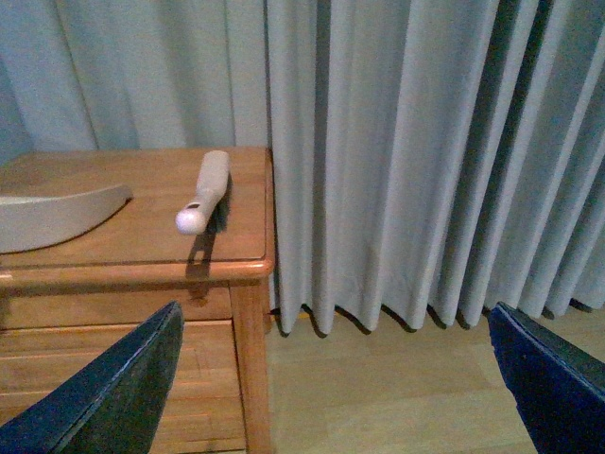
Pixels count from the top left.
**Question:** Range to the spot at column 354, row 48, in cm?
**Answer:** Approximately 68 cm.

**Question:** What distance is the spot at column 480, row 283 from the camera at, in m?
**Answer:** Around 0.94 m.

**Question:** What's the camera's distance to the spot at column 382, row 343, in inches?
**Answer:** I'd say 39 in.

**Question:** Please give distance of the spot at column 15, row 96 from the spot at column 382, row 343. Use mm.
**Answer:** Around 959 mm.

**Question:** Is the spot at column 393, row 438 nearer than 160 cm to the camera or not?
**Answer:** Yes.

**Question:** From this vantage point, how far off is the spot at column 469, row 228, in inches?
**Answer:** Roughly 34 in from the viewpoint.

